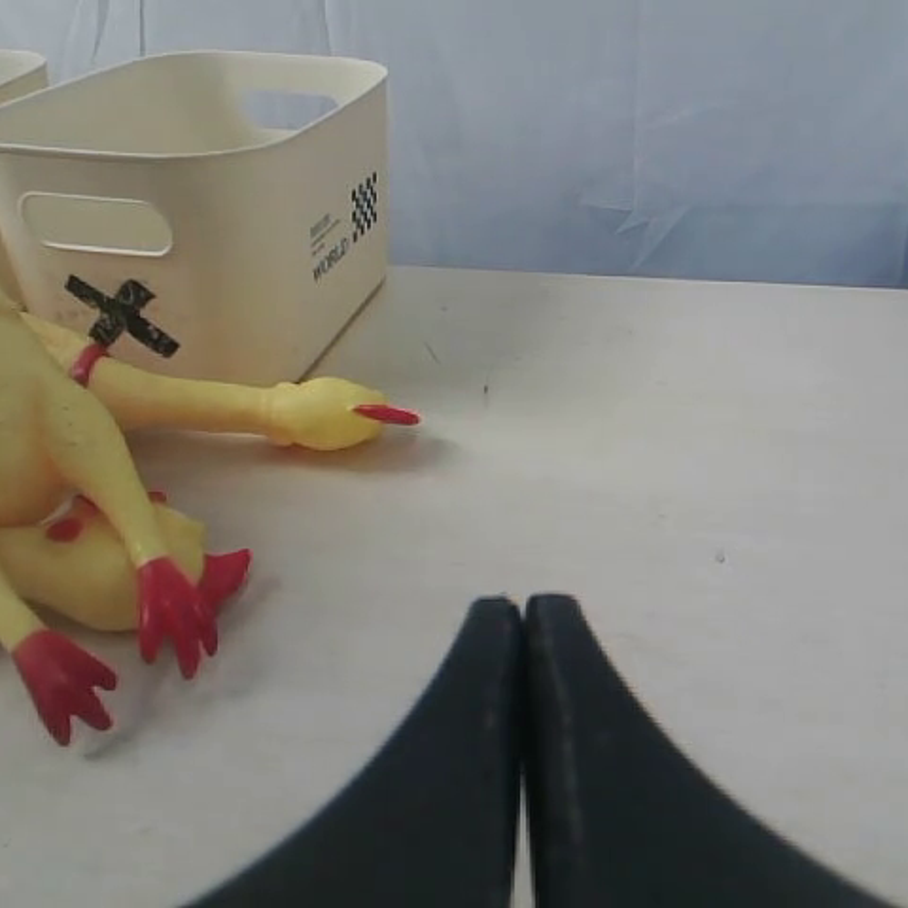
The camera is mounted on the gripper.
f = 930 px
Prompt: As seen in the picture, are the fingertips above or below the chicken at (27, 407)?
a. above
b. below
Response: b. below

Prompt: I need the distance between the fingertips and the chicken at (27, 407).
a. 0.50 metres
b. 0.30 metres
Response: b. 0.30 metres

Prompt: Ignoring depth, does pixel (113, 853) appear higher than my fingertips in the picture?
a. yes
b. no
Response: b. no

